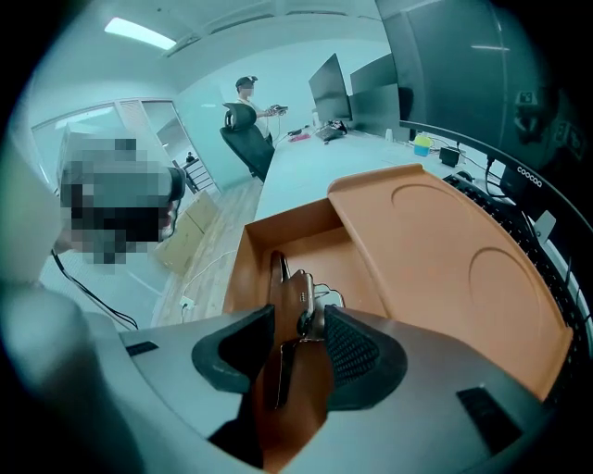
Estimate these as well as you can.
(1) How far into the scene is the black office chair @ (247, 135), counting from the camera?
A. 675.0 cm
B. 149.4 cm
C. 70.3 cm
D. 317.5 cm
Solution: C. 70.3 cm
(2) Camera-to-spot at pixel (393, 240) range?
A. 9.7 cm
B. 4.4 cm
Solution: A. 9.7 cm
(3) Tell me the distance between the spot at pixel (195, 188) and the black office chair @ (247, 135).
A. 313.0 cm
B. 60.9 cm
C. 181.4 cm
D. 105.1 cm
Solution: A. 313.0 cm
(4) depth from camera for the spot at pixel (195, 188)
A. 418.1 cm
B. 130.5 cm
C. 192.4 cm
D. 283.6 cm
Solution: D. 283.6 cm
(5) Depth difference? the spot at pixel (246, 168) vs. the spot at pixel (246, 150).
A. 814.3 cm
B. 412.9 cm
C. 209.3 cm
Solution: C. 209.3 cm
